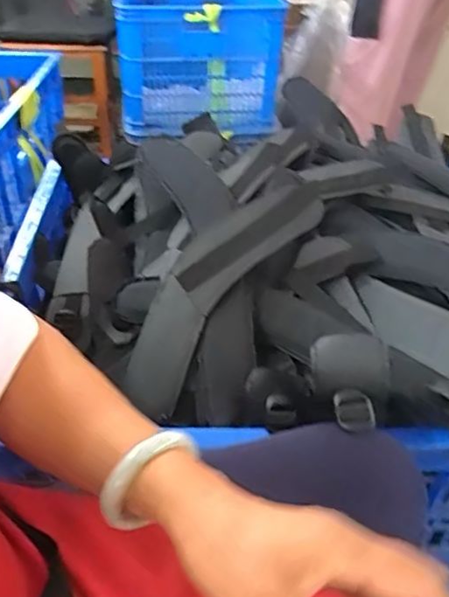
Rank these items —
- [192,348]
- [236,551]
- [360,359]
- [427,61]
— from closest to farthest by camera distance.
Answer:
1. [236,551]
2. [360,359]
3. [192,348]
4. [427,61]

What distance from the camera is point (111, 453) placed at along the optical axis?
34.4 centimetres

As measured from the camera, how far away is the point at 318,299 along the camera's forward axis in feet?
2.205

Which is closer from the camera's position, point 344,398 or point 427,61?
point 344,398

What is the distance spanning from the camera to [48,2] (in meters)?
1.718

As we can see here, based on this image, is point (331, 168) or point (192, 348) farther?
point (331, 168)

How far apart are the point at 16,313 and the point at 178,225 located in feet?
1.184

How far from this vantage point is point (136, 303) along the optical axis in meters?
0.676

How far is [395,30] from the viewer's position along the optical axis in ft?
4.690

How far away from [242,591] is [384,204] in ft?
2.079

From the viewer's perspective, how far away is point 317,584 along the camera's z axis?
0.261 m

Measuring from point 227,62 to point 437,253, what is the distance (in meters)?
0.815

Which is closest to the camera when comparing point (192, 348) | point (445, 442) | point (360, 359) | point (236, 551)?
point (236, 551)

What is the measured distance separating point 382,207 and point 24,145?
2.382ft

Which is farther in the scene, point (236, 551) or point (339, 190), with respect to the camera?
point (339, 190)

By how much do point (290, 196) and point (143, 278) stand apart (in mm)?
219

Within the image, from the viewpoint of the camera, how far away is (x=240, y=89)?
1306mm

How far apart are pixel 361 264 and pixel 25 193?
2.305 feet

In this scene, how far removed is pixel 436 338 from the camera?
59.6 cm

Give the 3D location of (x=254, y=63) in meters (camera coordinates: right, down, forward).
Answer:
(0.072, -0.571, 1.271)

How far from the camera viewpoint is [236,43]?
4.059 ft

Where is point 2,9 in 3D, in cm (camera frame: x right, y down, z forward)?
(-80.0, -104.3, 183.5)

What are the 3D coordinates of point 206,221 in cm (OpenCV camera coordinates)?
(-2.4, -10.2, 70.3)
